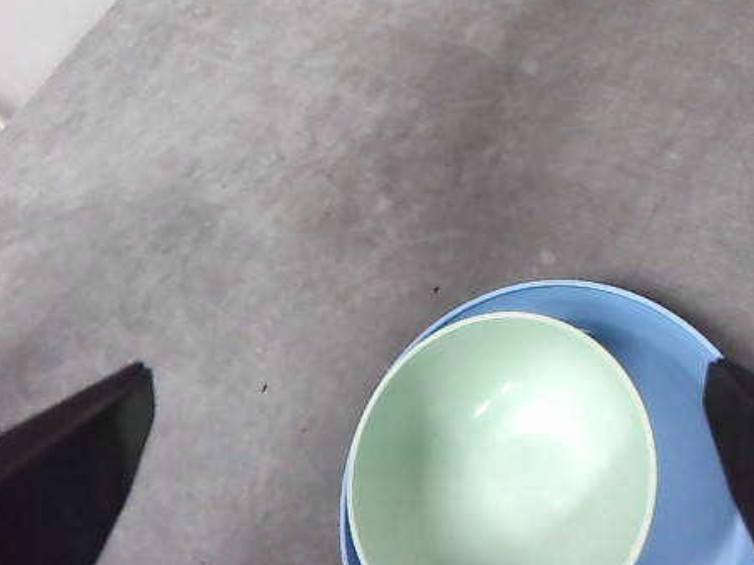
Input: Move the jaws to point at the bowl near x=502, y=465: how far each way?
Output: Right: 1.4 in, down: 7.2 in.
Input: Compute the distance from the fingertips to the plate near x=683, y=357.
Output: Roughly 10.1 in.
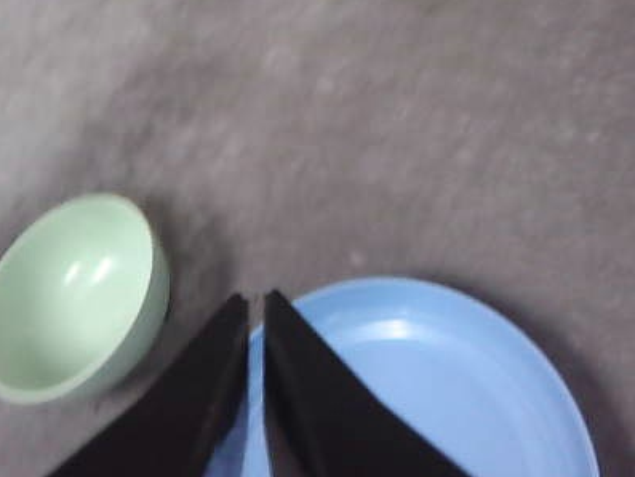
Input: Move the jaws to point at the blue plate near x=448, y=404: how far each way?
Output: Right: 3.7 in, down: 6.9 in.
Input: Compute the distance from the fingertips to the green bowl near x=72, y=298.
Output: Roughly 16.3 in.
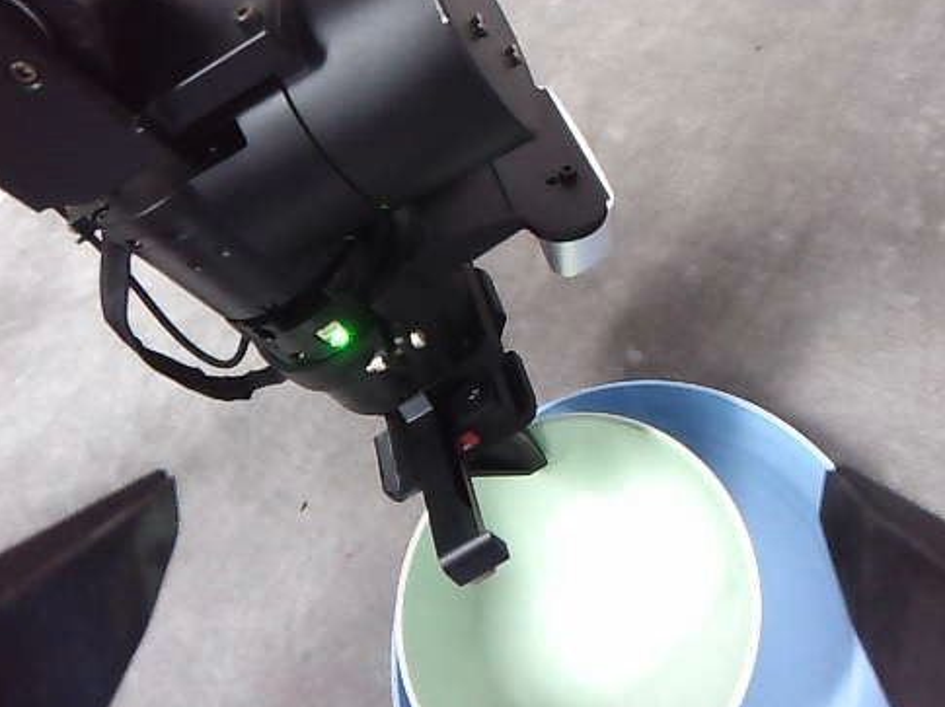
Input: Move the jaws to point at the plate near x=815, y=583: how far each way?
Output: Right: 4.7 in, down: 6.1 in.
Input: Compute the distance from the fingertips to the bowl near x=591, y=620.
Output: Roughly 9.7 in.
